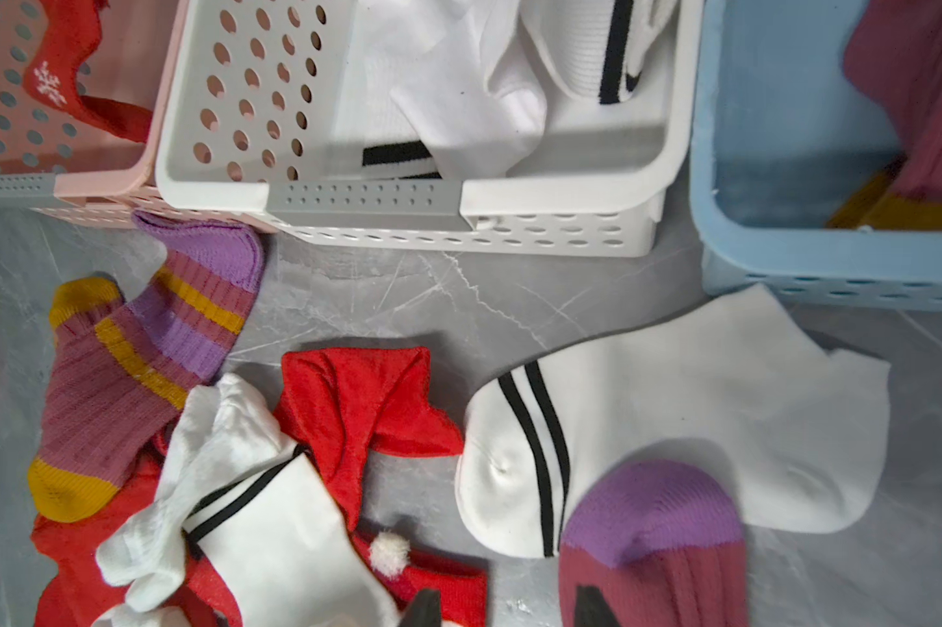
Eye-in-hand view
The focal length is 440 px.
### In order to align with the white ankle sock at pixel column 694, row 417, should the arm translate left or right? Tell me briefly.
My answer: right.

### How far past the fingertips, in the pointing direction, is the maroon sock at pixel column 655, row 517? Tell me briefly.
Roughly 64 millimeters ahead of the tips.

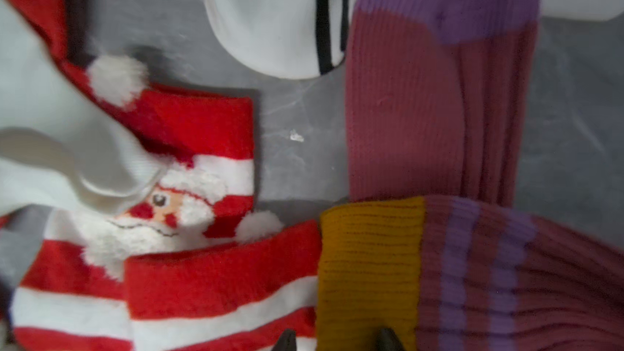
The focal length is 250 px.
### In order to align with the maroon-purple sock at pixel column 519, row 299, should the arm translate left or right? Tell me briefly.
My answer: right.

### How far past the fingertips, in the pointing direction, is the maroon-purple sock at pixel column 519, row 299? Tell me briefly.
Roughly 8 millimeters ahead of the tips.

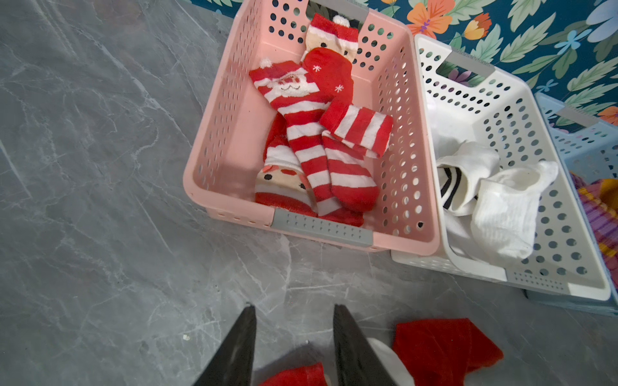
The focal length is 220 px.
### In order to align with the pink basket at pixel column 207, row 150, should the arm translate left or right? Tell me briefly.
My answer: left.

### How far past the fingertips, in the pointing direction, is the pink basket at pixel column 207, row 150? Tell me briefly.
Roughly 108 millimeters ahead of the tips.

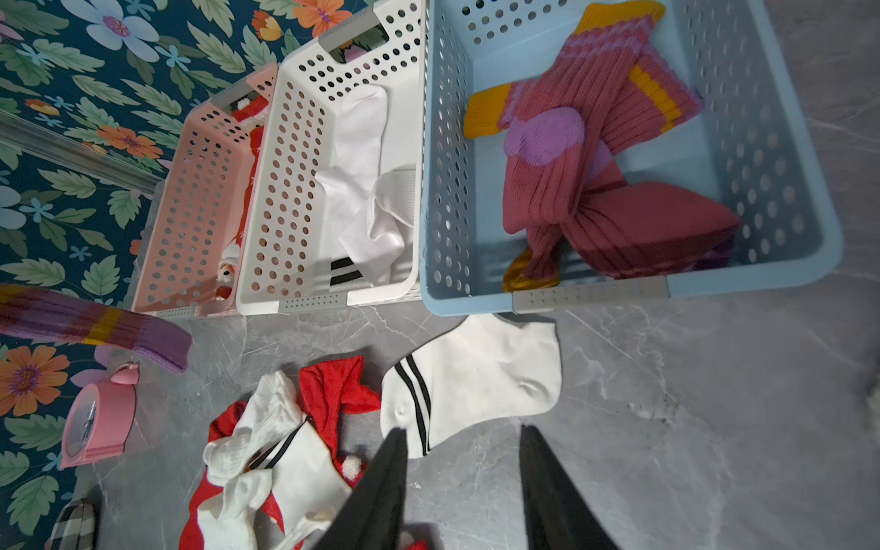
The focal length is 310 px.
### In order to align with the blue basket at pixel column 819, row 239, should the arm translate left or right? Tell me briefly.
My answer: right.

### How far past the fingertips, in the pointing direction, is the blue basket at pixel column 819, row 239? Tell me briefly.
Roughly 66 millimeters ahead of the tips.

